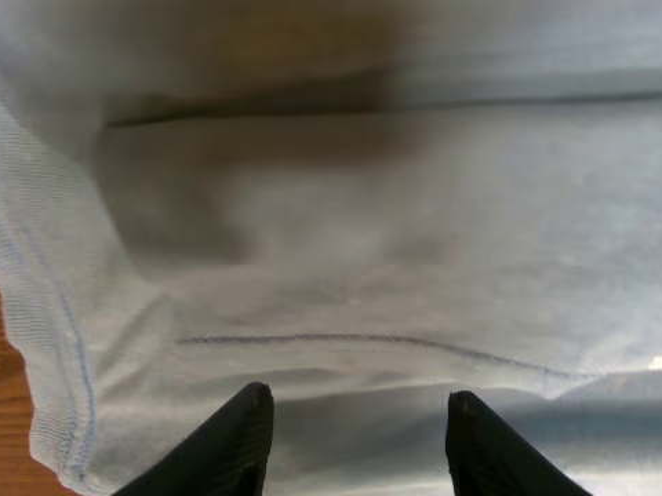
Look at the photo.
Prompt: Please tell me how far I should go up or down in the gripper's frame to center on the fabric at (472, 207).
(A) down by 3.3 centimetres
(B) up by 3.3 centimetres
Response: B

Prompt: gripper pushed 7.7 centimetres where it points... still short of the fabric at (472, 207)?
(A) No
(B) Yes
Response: A

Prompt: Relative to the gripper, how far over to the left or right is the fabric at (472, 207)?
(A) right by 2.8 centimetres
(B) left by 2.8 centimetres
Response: A

